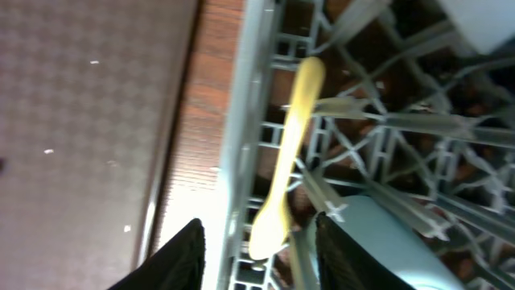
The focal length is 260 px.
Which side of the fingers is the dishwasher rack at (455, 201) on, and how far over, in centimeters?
14.4 cm to the right
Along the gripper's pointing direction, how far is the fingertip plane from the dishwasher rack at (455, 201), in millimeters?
82 mm
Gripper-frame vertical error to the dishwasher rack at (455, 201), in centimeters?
4.5 cm down
